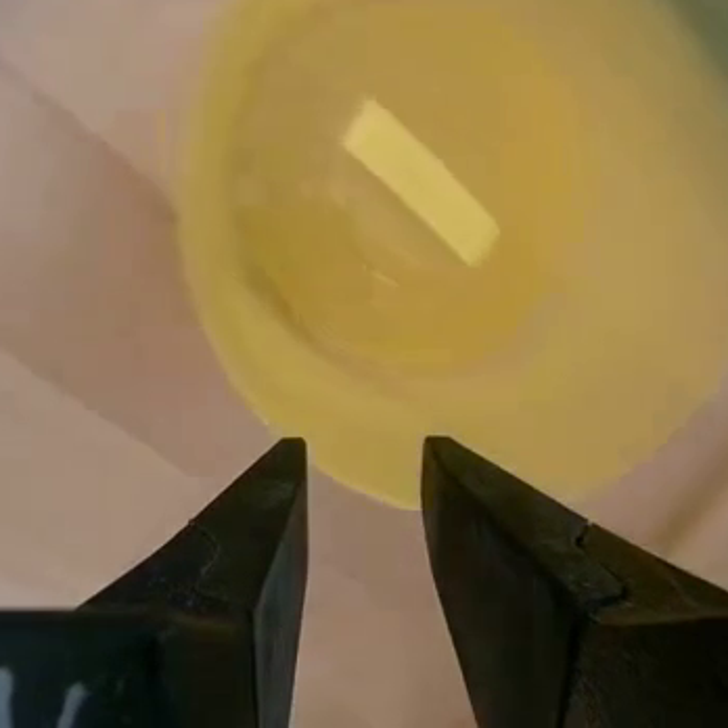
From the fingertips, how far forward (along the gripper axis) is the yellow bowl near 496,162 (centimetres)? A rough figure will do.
Estimated 7 cm.
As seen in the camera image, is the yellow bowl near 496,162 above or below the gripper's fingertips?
In the camera image, the yellow bowl near 496,162 is above the gripper's fingertips.
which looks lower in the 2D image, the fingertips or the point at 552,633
The point at 552,633 is lower in the 2D image.
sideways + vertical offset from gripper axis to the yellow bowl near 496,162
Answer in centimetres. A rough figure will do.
Go 3 cm right and 4 cm up.
